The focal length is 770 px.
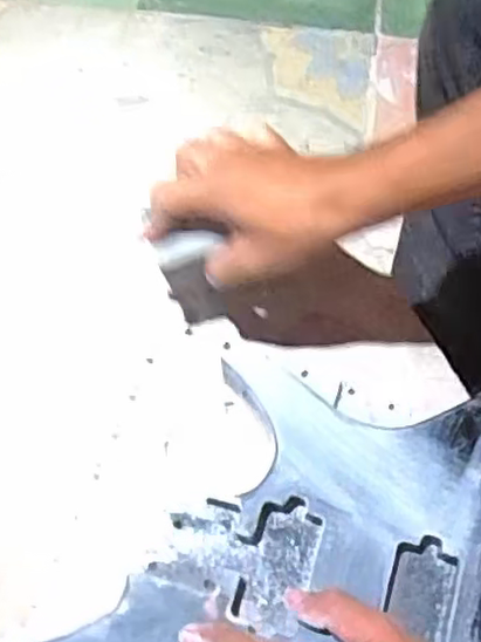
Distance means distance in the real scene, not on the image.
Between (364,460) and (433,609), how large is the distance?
9.6cm

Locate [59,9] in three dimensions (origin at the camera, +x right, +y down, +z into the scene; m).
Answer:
(-0.292, -0.498, 1.279)

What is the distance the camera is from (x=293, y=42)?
4.064 feet

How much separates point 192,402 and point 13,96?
0.833 metres

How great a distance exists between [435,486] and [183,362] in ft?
0.640

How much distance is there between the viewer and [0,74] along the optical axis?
3.995 ft

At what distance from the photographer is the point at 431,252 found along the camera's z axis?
0.583 meters

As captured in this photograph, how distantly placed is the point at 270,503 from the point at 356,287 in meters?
0.195

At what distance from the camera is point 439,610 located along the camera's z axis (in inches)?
17.53

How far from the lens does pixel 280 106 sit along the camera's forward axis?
1.181 meters

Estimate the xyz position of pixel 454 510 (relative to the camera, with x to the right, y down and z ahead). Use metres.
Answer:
(0.128, 0.113, 0.451)

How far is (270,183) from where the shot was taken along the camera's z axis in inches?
18.11

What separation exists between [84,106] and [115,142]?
0.296 feet

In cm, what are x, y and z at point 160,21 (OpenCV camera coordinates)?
(-12.5, -47.0, 125.0)

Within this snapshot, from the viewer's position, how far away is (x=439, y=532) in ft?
1.463

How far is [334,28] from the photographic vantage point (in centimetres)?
126.2

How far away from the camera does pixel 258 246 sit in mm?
472
